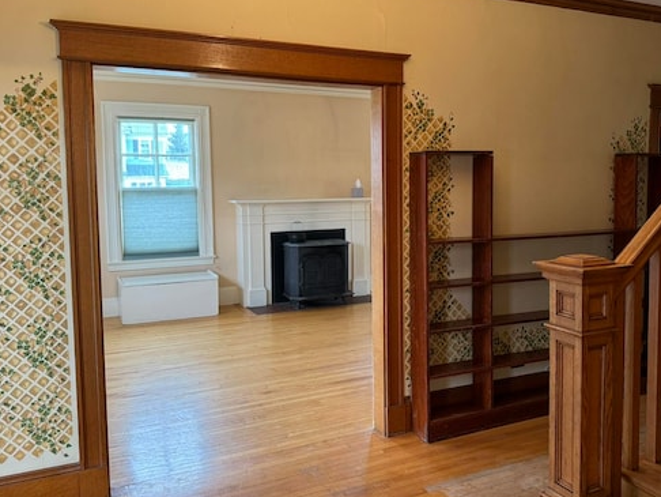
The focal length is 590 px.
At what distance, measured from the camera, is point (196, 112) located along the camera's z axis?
707 centimetres

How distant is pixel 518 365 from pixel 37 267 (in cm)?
281

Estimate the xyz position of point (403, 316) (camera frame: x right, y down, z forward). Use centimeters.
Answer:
(44, 41, 361)

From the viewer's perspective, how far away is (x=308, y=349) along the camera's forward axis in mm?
5521

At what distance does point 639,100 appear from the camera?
14.0 ft

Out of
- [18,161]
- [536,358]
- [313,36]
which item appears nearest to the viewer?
[18,161]

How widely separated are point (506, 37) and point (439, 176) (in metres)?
1.04

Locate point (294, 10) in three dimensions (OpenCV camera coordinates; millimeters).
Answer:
(-195, -1295, 3196)

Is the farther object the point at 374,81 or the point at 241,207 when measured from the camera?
the point at 241,207

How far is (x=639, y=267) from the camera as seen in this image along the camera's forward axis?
2.00 m

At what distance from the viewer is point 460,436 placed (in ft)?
11.8

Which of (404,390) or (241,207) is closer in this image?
(404,390)

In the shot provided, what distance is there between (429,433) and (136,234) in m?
4.64

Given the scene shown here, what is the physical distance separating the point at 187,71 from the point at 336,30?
0.87m

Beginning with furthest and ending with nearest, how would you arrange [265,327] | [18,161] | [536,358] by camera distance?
1. [265,327]
2. [536,358]
3. [18,161]

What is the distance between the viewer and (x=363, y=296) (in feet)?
26.0

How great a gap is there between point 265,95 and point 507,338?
15.3 ft

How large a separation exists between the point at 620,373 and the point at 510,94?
232 cm

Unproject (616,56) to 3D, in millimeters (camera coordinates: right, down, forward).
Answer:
(2075, -1390, 4151)

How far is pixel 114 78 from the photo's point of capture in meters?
6.68

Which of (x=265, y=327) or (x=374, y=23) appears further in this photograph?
(x=265, y=327)

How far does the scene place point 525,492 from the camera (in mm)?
2922

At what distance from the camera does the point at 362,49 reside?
3.35m
